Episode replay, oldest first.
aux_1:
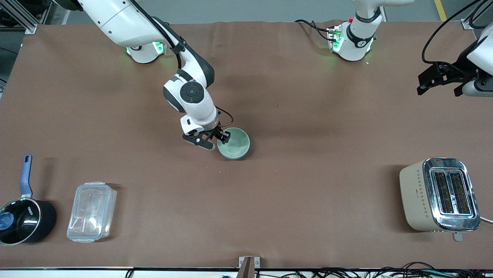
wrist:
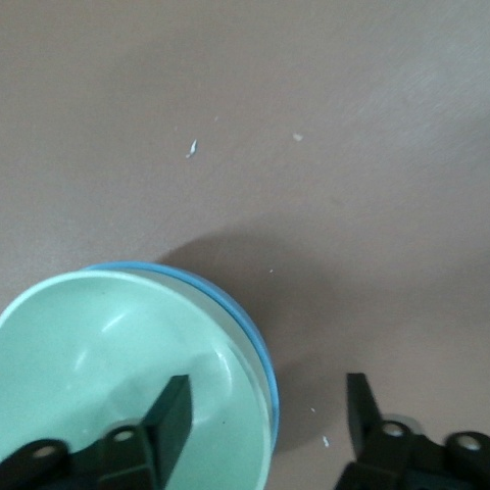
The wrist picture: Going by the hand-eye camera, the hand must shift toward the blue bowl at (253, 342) up.
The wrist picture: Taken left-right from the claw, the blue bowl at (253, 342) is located 0.6 centimetres left.
